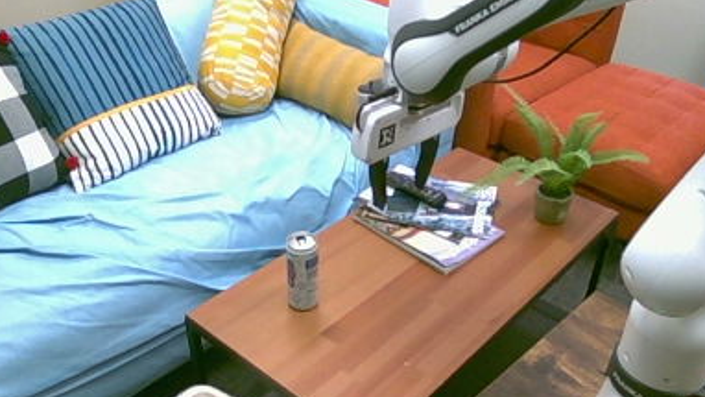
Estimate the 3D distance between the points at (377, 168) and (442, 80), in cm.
24.5
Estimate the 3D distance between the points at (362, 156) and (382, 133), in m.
0.041
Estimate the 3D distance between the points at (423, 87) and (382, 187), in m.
0.248
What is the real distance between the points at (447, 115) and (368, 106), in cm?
16.1
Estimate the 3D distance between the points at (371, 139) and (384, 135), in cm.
2.5
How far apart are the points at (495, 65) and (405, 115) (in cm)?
16.1
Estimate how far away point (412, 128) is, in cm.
103.9
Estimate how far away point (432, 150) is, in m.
1.111
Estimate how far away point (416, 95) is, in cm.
85.9
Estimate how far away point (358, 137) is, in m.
0.997
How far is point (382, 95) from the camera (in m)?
0.985
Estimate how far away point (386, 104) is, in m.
0.998
